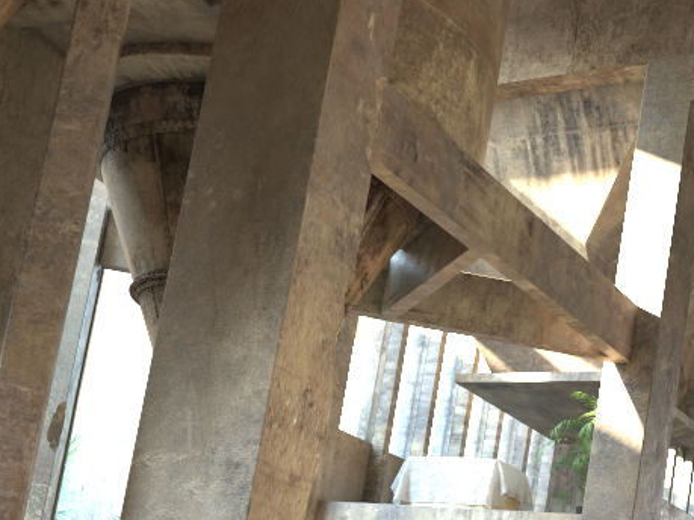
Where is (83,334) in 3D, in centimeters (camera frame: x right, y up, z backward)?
(-282, -81, -1453)

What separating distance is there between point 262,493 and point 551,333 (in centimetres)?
712

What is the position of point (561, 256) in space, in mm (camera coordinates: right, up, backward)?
(2140, 37, -13448)

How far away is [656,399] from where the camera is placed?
14544mm

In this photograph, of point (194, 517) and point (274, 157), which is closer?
point (194, 517)

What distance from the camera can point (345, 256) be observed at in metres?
9.05

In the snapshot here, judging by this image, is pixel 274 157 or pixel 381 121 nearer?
pixel 274 157

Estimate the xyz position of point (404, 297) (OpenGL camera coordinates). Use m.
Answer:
(0.60, -0.38, -13.97)

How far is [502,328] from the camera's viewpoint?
14694 millimetres

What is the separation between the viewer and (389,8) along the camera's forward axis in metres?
9.64

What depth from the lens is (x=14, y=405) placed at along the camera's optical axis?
8643mm

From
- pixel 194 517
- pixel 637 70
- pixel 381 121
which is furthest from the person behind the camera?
pixel 637 70

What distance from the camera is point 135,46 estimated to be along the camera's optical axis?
1155 cm

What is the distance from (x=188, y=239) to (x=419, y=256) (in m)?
4.93

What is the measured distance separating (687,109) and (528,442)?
7.42 m

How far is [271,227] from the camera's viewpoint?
883cm

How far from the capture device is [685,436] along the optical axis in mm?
19074

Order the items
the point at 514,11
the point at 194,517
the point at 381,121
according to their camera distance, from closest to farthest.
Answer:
the point at 194,517 < the point at 381,121 < the point at 514,11

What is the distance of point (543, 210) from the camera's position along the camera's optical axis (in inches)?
697

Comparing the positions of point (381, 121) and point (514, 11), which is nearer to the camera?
point (381, 121)

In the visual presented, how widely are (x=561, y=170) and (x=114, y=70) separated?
8996 millimetres

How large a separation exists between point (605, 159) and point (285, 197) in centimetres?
898

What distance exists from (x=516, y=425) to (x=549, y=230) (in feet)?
28.7
